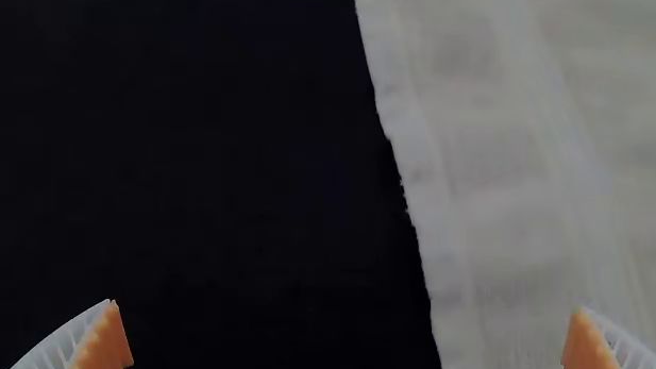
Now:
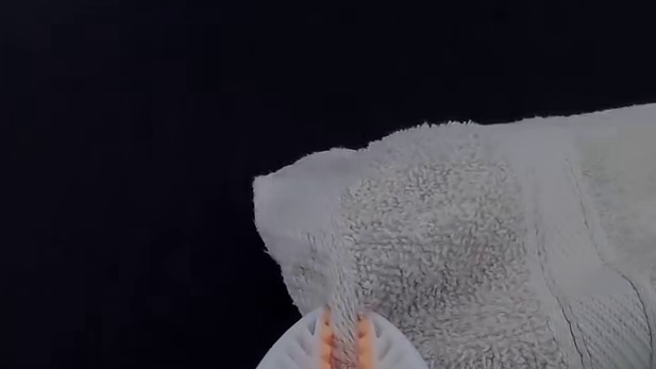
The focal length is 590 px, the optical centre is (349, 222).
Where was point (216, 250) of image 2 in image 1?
[309, 133]
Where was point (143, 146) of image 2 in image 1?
[251, 50]
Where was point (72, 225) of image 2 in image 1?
[180, 104]
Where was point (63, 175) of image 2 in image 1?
[175, 66]
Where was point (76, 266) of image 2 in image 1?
[180, 135]
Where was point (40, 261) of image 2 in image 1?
[145, 129]
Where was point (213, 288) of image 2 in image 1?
[304, 161]
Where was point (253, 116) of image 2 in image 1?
[348, 39]
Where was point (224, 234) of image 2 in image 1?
[318, 122]
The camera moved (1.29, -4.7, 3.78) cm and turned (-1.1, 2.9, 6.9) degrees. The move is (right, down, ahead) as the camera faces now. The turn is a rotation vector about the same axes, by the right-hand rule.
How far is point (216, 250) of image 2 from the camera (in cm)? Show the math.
Same point in image 1: (309, 133)
Lens distortion: small
Without the rotation = (309, 133) rotated by (1.1, -2.9, -6.9) degrees = (268, 128)
Parallax in y = 128 - 250 = -122 px
Pixels from centre = 128 - 222 = -94 px
Depth = (focal length * move down - pixels from centre * move ahead) / parallax = (590 * (-4.7) - (-94) * 3.78) / (-122) = (-2773 - (-355.32)) / (-122) = -2417.68 / (-122) = 19.8 cm
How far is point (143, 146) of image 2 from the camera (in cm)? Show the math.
Same point in image 1: (251, 50)
Lens distortion: too large to triangulate
Depth by eye: about 21.4 cm
